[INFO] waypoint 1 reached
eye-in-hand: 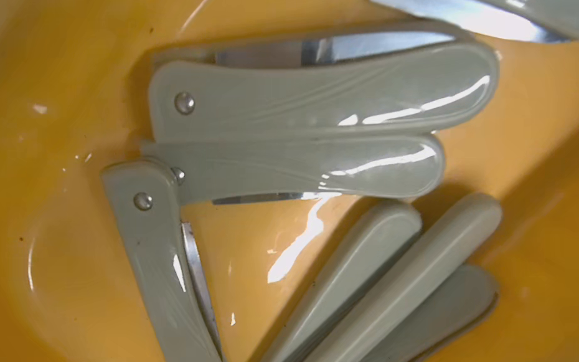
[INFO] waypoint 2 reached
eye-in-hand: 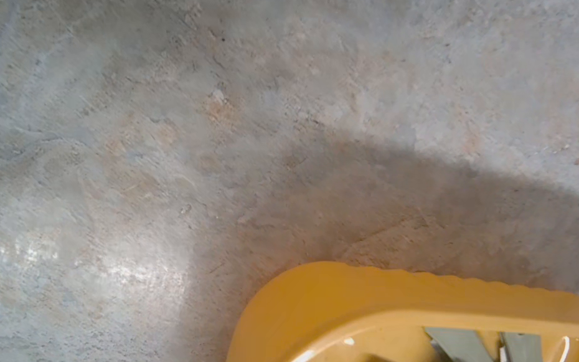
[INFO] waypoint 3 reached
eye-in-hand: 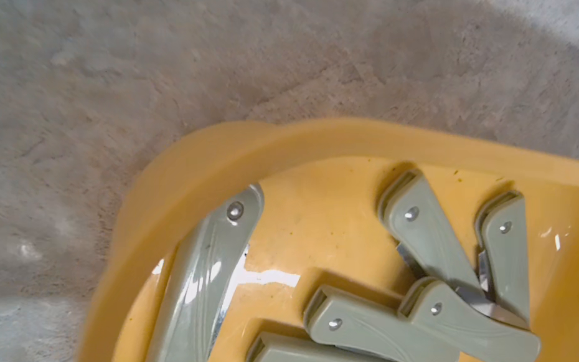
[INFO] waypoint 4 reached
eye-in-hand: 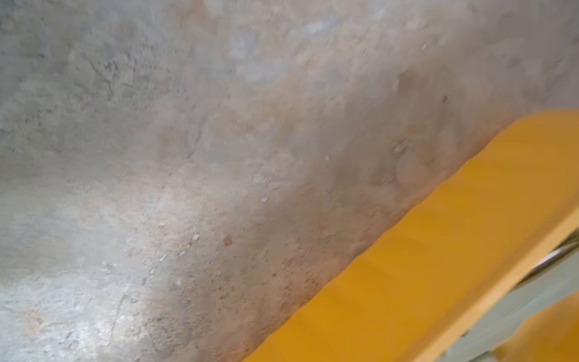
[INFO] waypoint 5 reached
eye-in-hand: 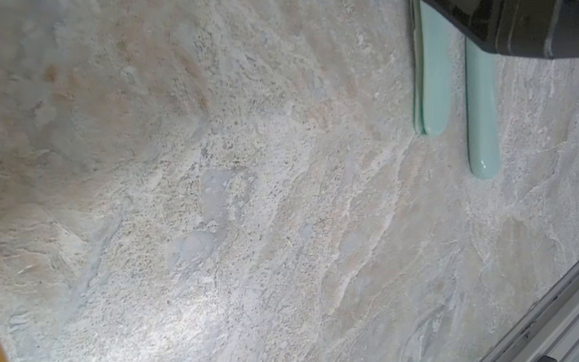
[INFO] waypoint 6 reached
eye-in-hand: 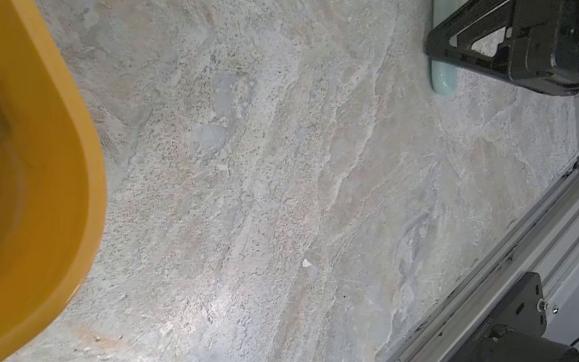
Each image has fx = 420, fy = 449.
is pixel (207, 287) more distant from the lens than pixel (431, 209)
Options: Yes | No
No
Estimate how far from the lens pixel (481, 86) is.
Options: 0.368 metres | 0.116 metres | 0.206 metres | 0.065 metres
0.368 metres
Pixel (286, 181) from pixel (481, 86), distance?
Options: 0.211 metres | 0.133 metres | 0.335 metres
0.211 metres
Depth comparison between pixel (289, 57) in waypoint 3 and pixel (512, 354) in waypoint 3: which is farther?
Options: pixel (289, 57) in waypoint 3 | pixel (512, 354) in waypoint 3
pixel (512, 354) in waypoint 3
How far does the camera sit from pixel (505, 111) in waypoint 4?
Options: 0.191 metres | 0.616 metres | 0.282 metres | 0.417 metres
0.191 metres
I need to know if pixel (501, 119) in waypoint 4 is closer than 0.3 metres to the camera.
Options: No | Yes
Yes
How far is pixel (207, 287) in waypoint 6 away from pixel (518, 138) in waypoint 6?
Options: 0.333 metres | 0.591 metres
0.333 metres
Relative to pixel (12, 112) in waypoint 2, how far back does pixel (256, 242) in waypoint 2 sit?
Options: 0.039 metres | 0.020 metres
0.039 metres
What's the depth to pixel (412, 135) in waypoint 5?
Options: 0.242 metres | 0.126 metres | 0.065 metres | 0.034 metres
0.242 metres
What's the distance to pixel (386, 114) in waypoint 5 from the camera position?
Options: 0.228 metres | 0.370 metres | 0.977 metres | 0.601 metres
0.228 metres
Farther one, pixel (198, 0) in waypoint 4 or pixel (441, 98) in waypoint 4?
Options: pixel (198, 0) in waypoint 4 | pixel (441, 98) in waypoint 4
pixel (441, 98) in waypoint 4
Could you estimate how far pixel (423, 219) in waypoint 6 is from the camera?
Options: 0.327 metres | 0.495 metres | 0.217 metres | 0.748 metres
0.327 metres
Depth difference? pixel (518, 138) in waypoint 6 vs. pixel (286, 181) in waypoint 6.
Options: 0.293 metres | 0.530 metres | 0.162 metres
0.162 metres
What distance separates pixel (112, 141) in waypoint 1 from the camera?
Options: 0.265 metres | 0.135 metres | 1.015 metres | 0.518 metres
0.135 metres
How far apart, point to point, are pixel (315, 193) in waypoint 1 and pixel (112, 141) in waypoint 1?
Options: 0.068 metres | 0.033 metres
0.068 metres
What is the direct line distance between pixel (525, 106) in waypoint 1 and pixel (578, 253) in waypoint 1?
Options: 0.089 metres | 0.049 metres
0.049 metres
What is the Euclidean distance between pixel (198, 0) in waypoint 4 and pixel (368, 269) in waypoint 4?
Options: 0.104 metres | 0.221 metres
0.104 metres
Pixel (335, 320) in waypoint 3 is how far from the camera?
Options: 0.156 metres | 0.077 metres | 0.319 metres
0.156 metres
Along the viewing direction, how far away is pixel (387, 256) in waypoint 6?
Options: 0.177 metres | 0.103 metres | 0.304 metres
0.304 metres
